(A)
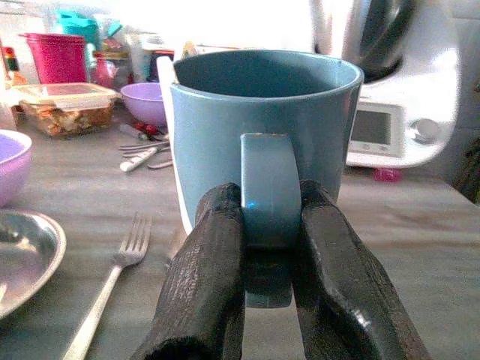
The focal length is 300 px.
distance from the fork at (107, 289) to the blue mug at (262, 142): 18 cm.
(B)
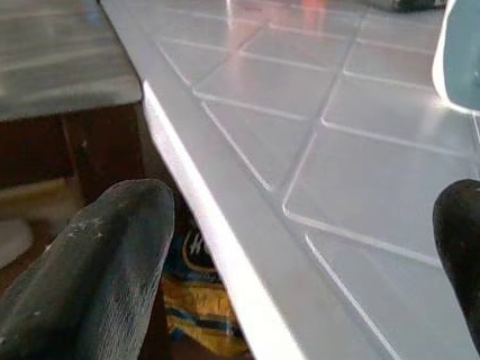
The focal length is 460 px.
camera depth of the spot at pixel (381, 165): 26 cm.
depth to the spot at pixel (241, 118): 32 cm.
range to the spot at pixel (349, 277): 19 cm.
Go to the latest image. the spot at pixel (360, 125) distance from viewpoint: 30 cm.
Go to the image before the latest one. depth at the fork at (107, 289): 21 cm.
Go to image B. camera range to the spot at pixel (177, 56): 43 cm.
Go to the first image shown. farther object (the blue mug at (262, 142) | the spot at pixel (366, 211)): The spot at pixel (366, 211).
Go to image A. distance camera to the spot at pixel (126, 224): 29 cm.
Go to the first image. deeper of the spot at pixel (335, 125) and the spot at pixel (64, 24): The spot at pixel (64, 24).
